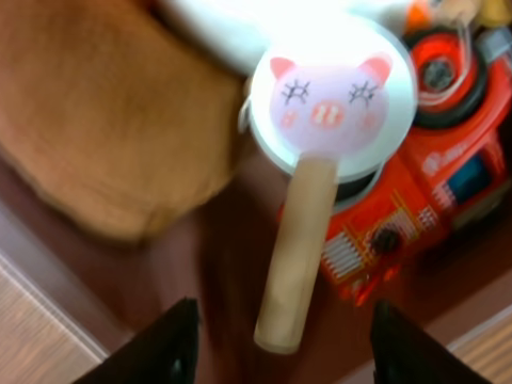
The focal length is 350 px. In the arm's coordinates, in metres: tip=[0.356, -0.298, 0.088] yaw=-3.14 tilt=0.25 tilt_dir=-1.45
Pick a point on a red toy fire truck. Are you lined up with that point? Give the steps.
Red toy fire truck: at (440, 185)
Spot straight below the gripper: (285, 297)
Offset right in the image: about 0.052 m
Offset up in the image: about 0.032 m
Image right, in the arm's axes = (cos(yaw), sin(yaw)) = (cos(-3.14), sin(-3.14)) = (-1.000, -0.002)
Image up, in the arm's axes = (-sin(yaw), cos(yaw)) = (0.002, -1.000)
Move = offset right * image right + offset up * image up = 0.052 * (-1.000, -0.002) + 0.032 * (0.002, -1.000) = (-0.052, -0.032) m
New position = tip + move = (0.356, -0.298) + (-0.052, -0.032) = (0.304, -0.330) m
Distance to move = sqrt((-0.052)^2 + (-0.032)^2) = 0.061 m
Lined up (within 0.02 m)? 0.061 >= 0.02, so no
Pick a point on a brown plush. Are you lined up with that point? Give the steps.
Brown plush: at (102, 105)
Spot straight below the gripper: (285, 297)
Offset right in the image: about -0.053 m
Offset up in the image: about 0.056 m
Image right, in the arm's axes = (cos(yaw), sin(yaw)) = (cos(-3.14), sin(-3.14)) = (-1.000, -0.002)
Image up, in the arm's axes = (-sin(yaw), cos(yaw)) = (0.002, -1.000)
Move = offset right * image right + offset up * image up = -0.053 * (-1.000, -0.002) + 0.056 * (0.002, -1.000) = (0.053, -0.056) m
New position = tip + move = (0.356, -0.298) + (0.053, -0.056) = (0.409, -0.354) m
Distance to move = sqrt(0.053^2 + (-0.056)^2) = 0.077 m
Lined up (within 0.02 m)? 0.077 >= 0.02, so no
